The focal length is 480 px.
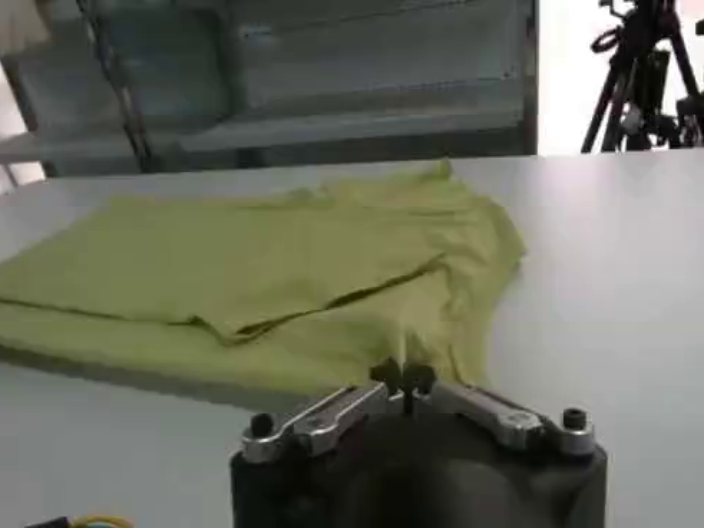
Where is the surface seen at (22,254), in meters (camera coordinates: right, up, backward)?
(-0.343, 0.009, -0.523)

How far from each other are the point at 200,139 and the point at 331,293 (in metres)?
1.123

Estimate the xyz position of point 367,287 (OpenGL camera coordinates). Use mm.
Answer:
(12, -17, -333)

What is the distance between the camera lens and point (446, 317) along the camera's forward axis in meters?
0.286

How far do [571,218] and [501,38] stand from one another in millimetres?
1068

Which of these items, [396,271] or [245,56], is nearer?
[396,271]

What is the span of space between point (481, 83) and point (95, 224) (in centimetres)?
106.1

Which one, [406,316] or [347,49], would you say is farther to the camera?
[347,49]

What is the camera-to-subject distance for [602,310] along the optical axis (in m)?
0.271

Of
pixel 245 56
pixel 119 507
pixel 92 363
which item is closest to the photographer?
pixel 119 507

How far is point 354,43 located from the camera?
139.4 centimetres

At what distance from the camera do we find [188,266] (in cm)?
42.6

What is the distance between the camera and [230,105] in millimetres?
1551

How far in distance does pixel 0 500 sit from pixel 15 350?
0.155 m

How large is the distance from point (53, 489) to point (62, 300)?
20.7 cm

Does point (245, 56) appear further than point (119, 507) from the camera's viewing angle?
Yes

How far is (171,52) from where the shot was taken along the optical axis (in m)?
1.341

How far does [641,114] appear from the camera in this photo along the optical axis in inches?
37.17

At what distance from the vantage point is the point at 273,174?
2.105 feet

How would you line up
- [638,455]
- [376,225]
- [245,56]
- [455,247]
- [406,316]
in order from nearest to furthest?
[638,455]
[406,316]
[455,247]
[376,225]
[245,56]

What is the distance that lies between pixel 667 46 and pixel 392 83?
0.720m

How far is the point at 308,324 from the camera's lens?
295mm

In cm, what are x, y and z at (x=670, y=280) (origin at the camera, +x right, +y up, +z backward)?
(20.2, -1.0, -28.4)
